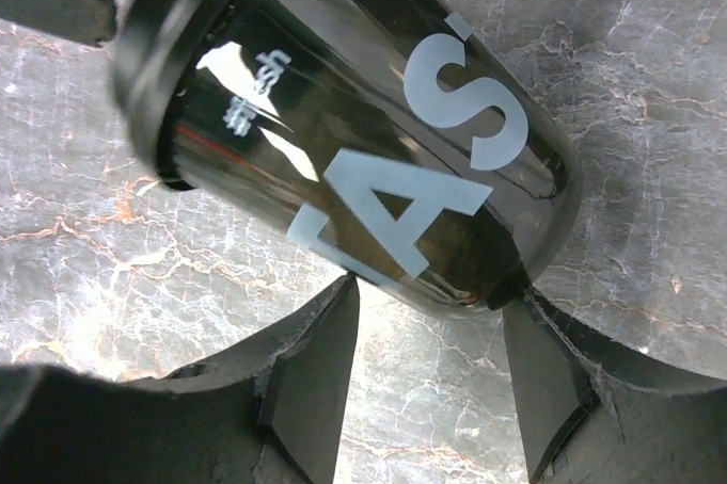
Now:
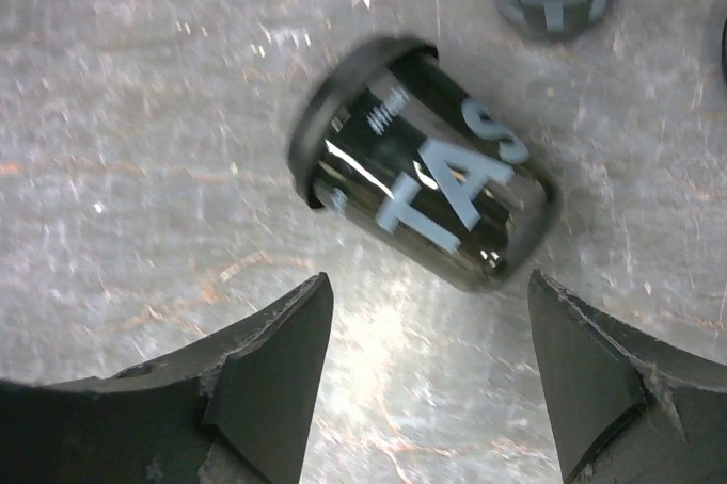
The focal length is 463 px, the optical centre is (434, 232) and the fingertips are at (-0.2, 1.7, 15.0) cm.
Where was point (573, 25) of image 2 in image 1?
out of view
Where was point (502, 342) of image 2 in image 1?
[462, 327]
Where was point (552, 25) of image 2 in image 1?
out of view
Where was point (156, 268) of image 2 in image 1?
[69, 172]
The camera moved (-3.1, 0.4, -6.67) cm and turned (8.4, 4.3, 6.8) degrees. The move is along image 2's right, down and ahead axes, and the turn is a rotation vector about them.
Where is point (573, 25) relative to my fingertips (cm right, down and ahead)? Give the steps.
Match in image 1: out of view, so can't triangulate
Depth ≈ 21.3 cm
Right of the camera ≈ 6.5 cm
Down from the camera ≈ -9.7 cm
From the fingertips = (right, down, depth) − fingertips = (6.5, -9.7, 21.3) − (-0.2, 1.7, 15.0) = (6.7, -11.4, 6.3) cm
Between the fingers? no
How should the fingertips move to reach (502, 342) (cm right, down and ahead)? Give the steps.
Match in image 1: (462, 327)
Lens distortion: small
With the camera's turn undone = (462, 327) rotated by (-8.4, -4.3, -6.8) degrees = (443, 398)
Disparity in x = 443 − 502 = -59 px
Pixels from centre = 443 − 434 = 9 px
Depth = (focal length × move right − pixels from centre × move ahead) / disparity = (463 × (-3.1) − 9 × (-6.67)) / (-59) = (-1435.3 − (-60.03)) / (-59) = -1375.27 / (-59) = 23.3 cm
Right of the camera = (x − centre x) × depth / focal length = (502 − 434) × 23.3 / 463 = 3.4 cm
Down from the camera = (y − centre y) × depth / focal length = (342 − 232) × 23.3 / 463 = 5.5 cm
From the fingertips = (right, down, depth) − fingertips = (3.4, 5.5, 23.3) − (-0.2, 1.7, 15.0) = (3.6, 3.8, 8.3) cm
Between the fingers? no
